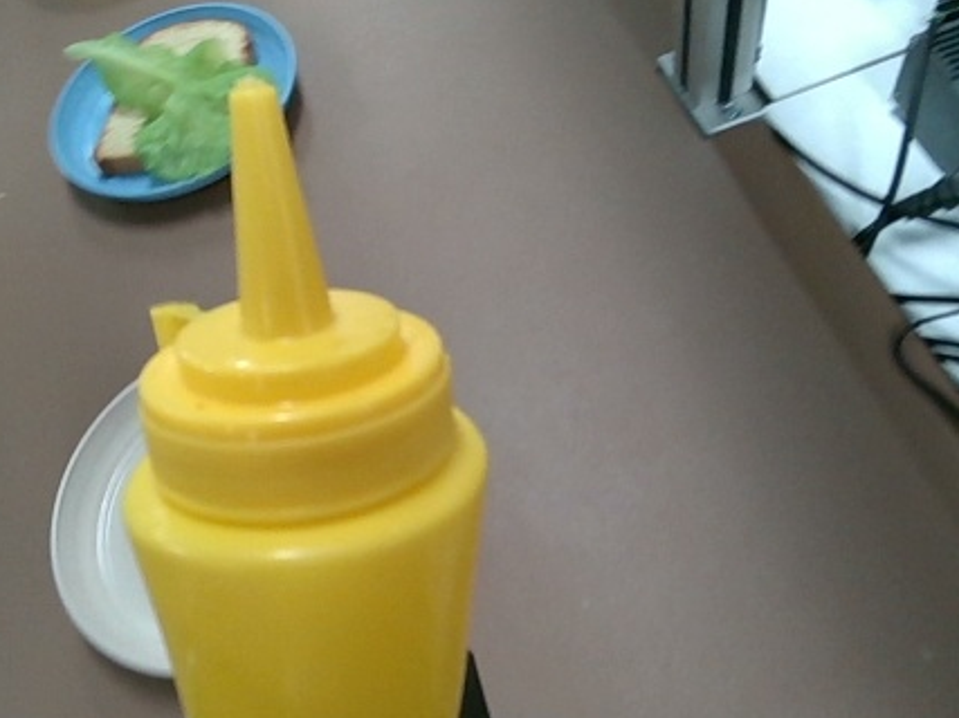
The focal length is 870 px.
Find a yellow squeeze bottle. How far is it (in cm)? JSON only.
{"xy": [308, 488], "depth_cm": 8.5}
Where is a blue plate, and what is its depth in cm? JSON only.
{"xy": [84, 106], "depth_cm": 68.0}
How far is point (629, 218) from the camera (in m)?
0.549
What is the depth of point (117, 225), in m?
0.640
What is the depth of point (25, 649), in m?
0.493
